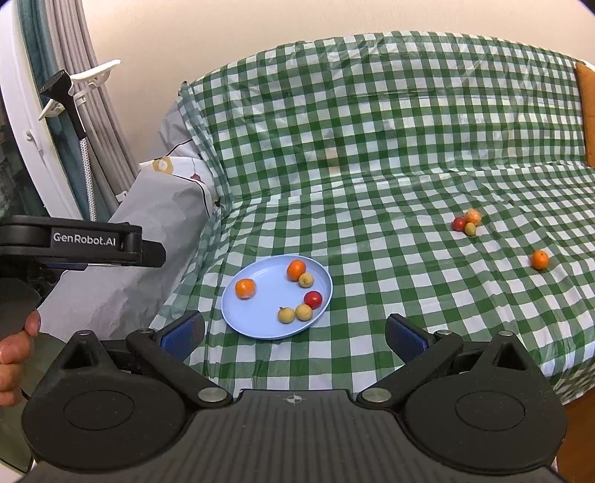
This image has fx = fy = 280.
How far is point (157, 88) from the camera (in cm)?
86.5
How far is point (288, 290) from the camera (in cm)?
49.8
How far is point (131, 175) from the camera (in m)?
1.033
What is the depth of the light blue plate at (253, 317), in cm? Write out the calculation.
True size ≈ 19.5 cm
Edges: (222, 312), (331, 282)
Size in pixels = sqrt((331 - 222)^2 + (312 - 282)^2) = 113 px
Depth = focal length * true size / size in pixels = 280 * 19.5 / 113 = 48.3 cm
